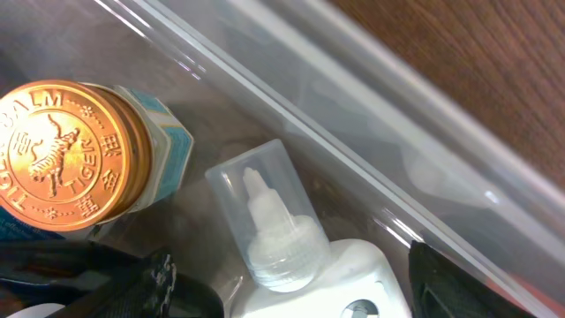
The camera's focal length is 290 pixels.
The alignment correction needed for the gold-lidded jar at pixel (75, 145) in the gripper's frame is five centimetres left and four centimetres up.
